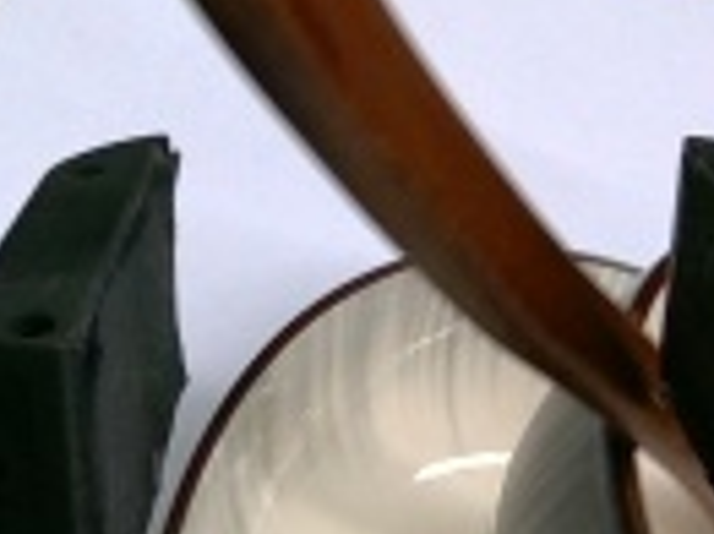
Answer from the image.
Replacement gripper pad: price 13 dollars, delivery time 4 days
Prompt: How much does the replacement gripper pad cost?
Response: The replacement gripper pad costs 13 dollars.

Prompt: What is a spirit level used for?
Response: A spirit level is used to check whether a surface is perfectly horizontal or vertical.

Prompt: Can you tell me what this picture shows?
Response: It shows a long brown wooden-looking utensil crossing in front of a shiny cream dish with a dark brown rim, with my dark gripper jaws at the sides.

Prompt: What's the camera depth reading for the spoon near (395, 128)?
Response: About 0.072 m.

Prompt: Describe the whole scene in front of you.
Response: A brown, wooden-looking utensil runs diagonally from the top of the view down to the right, passing over a glossy cream dish with a dark rim. Part of another dark-rimmed piece shows at the right, and my dark gripper jaws are on either side. The background is plain and pale, and the picture is rather blurry.

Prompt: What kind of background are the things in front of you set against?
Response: A plain, whitish surface

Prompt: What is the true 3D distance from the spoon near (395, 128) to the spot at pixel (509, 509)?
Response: About 0.074 m.

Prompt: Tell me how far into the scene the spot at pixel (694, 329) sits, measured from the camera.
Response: About 0.104 m.

